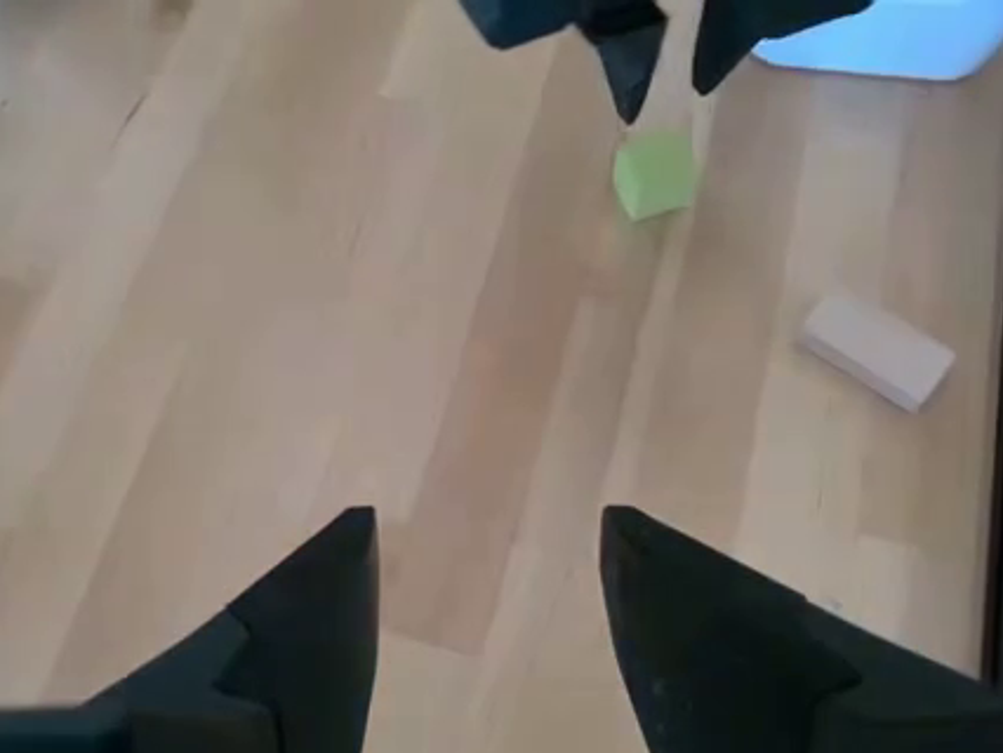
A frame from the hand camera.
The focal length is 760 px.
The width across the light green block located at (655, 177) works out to 4.2 cm.
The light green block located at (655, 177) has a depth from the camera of 39.3 cm.
